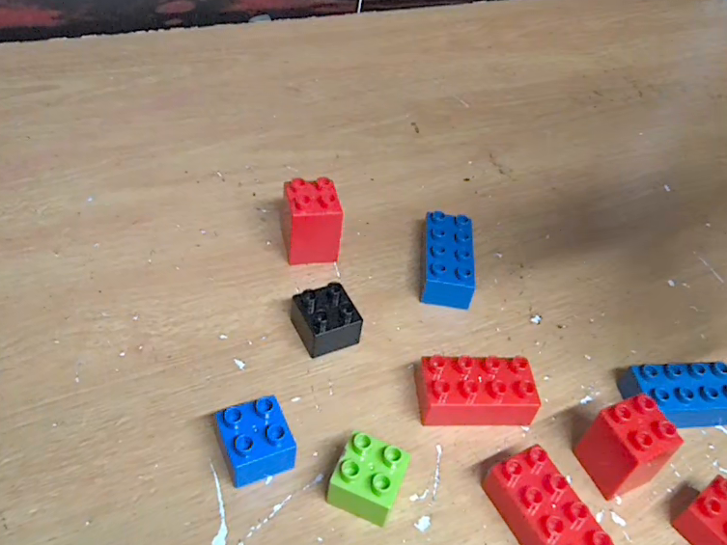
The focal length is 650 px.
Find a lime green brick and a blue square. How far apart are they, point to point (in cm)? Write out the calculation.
Lime green brick: pixel (370, 473), depth ≈ 31.4 cm
Blue square: pixel (254, 428), depth ≈ 31.8 cm
Gap in the image plane ≈ 6.0 cm
Depth gap = 31.8 - 31.4 = 0.4 cm
Distance = √(gap in the image plane² + depth gap²) = √(6.0² + 0.4²) = 6.0 cm
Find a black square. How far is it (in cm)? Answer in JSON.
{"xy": [324, 312], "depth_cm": 36.6}
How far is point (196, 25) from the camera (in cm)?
58.5
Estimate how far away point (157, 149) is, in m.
0.464
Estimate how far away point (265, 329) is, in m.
0.380
